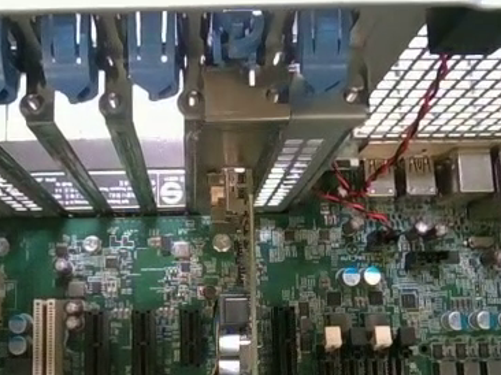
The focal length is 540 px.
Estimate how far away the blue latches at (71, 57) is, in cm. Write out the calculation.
True size ≈ 1.2 cm
Endpoints: (43, 60), (95, 56)
Size in the image = √((95 − 43)² + (60 − 56)²) = 52 px
Depth = focal length × true size / size in the image = 540 × 1.2 / 52 = 12.5 cm
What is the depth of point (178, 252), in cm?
24.4
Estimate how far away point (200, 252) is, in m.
0.245
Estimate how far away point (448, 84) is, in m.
0.165
